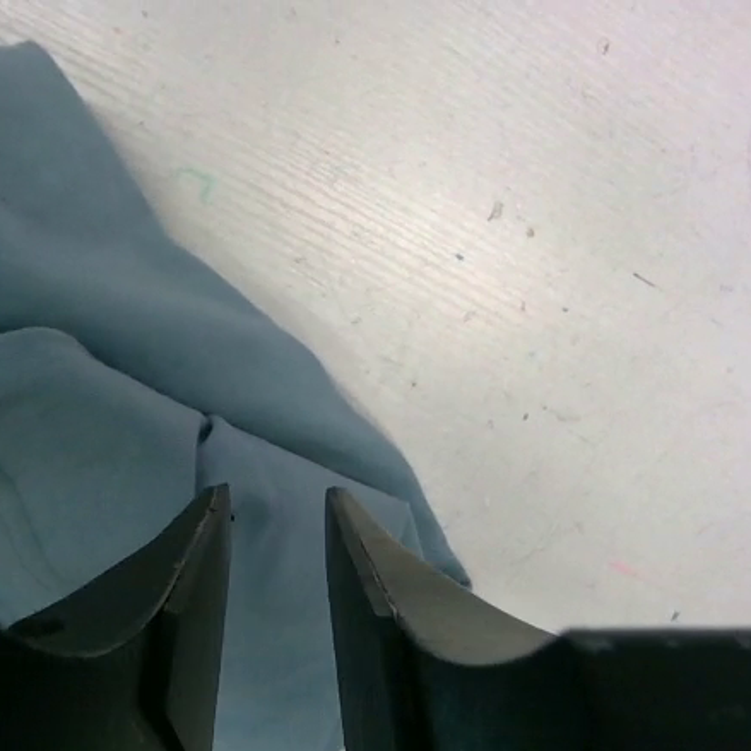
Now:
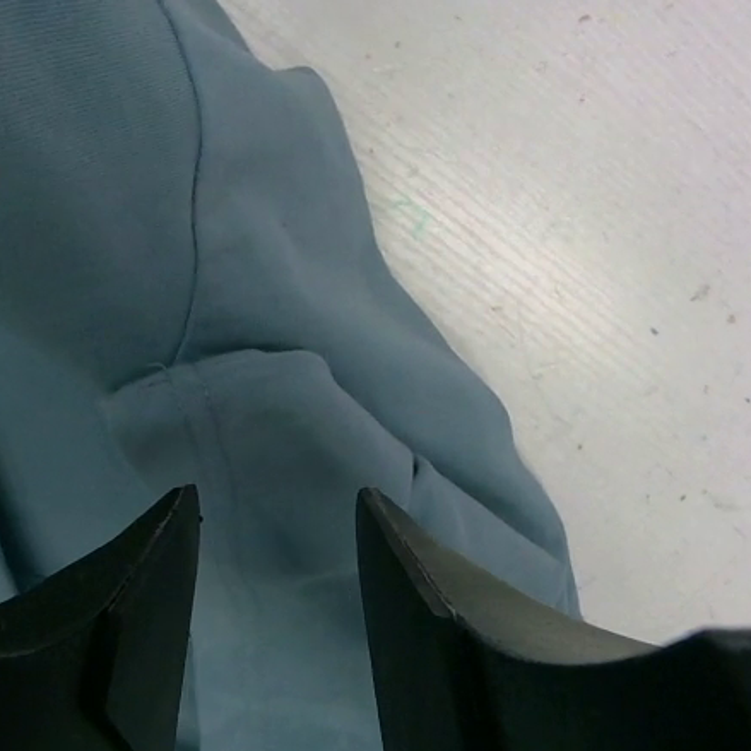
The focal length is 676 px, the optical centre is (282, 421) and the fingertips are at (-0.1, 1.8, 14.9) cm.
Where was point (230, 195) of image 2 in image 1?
out of view
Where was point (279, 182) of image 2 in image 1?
out of view
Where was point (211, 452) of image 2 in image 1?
out of view
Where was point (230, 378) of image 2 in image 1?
out of view
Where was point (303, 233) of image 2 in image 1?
[34, 208]
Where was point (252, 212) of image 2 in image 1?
out of view
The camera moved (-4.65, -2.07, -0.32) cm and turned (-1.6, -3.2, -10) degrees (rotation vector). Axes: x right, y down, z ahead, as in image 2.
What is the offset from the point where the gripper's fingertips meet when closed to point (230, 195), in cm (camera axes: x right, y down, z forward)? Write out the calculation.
Match in image 1: out of view, so can't triangulate
Depth ~ 15.0 cm
Right of the camera = (x - centre x) * depth / focal length = (230 - 282) * 15.0 / 676 = -1.2 cm
Down from the camera = (y - centre y) * depth / focal length = (195 - 421) * 15.0 / 676 = -5.0 cm
From the fingertips = (right, down, depth) - fingertips = (-1.2, -5.0, 15.0) - (-0.1, 1.8, 14.9) = (-1.1, -6.8, 0.1) cm
Between the fingers? no
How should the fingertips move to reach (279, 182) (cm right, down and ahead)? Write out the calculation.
Match in image 1: out of view, so can't triangulate
Depth ~ 16.5 cm
Right of the camera = (x - centre x) * depth / focal length = (279 - 282) * 16.5 / 676 = -0.1 cm
Down from the camera = (y - centre y) * depth / focal length = (182 - 421) * 16.5 / 676 = -5.8 cm
From the fingertips = (right, down, depth) - fingertips = (-0.1, -5.8, 16.5) - (-0.1, 1.8, 14.9) = (0.0, -7.6, 1.6) cm
Between the fingers? no
